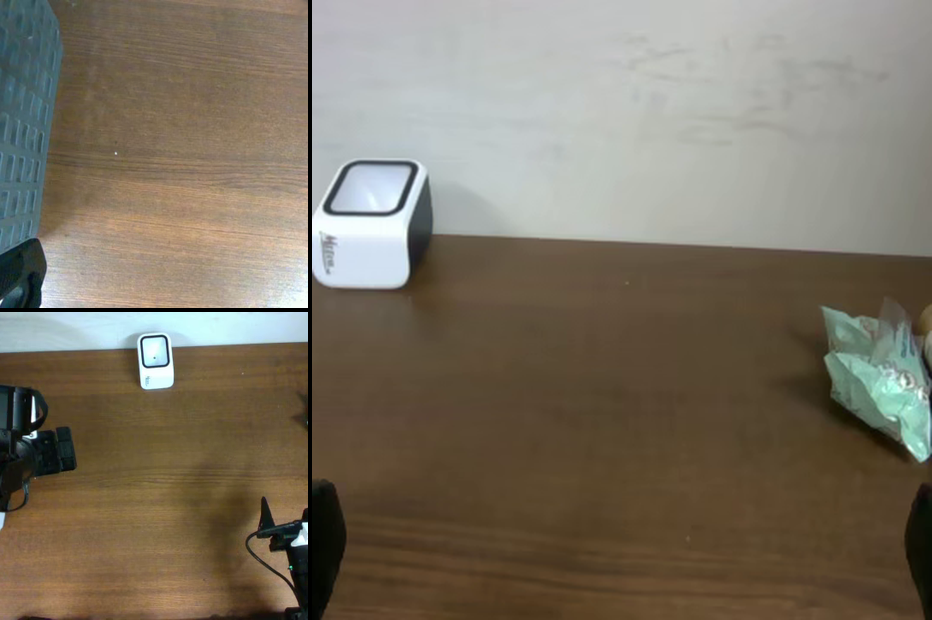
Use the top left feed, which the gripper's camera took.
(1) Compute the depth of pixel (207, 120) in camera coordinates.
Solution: About 0.401 meters
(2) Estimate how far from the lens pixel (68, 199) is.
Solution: About 0.406 meters
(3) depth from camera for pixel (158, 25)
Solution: About 0.428 meters
